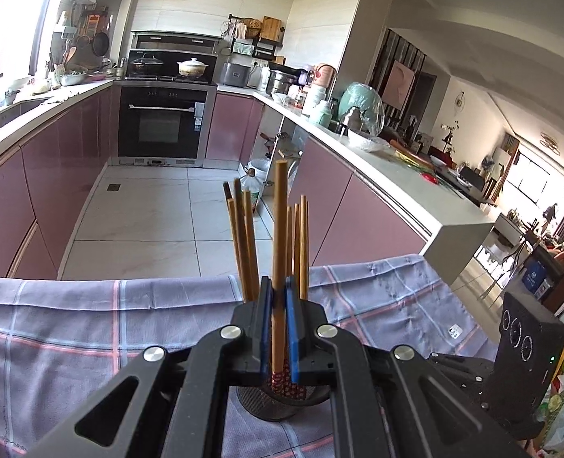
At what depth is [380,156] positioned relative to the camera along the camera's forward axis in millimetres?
1001

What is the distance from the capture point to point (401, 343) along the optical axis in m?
0.345

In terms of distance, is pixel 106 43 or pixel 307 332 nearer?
pixel 307 332

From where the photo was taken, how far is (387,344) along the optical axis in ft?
1.113

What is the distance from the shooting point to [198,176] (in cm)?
210.4

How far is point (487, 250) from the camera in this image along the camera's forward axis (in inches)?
132.61

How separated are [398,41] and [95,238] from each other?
4.126 meters

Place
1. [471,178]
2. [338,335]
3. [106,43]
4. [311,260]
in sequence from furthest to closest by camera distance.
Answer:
[471,178] > [106,43] > [311,260] > [338,335]

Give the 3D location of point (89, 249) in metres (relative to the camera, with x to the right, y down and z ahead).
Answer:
(-1.102, 0.132, 1.120)

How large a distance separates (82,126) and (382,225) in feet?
5.511

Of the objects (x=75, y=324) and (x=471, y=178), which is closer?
(x=75, y=324)

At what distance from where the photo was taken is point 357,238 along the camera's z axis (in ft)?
3.013

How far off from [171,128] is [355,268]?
80.04 inches

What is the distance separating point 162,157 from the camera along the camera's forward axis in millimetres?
2027

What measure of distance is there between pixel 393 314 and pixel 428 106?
4.548 meters

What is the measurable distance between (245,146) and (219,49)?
109.8cm

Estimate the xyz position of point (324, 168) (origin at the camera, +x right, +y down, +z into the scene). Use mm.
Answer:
(196, -272, 1100)

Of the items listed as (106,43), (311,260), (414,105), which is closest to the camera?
(311,260)

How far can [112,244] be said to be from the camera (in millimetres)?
1219

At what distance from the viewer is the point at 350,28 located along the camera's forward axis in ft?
4.034

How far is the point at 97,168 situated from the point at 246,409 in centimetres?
201.8

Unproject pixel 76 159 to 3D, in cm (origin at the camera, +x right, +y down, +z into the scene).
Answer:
(-121.5, -39.9, 106.3)

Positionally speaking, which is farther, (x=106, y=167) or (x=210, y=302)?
(x=106, y=167)
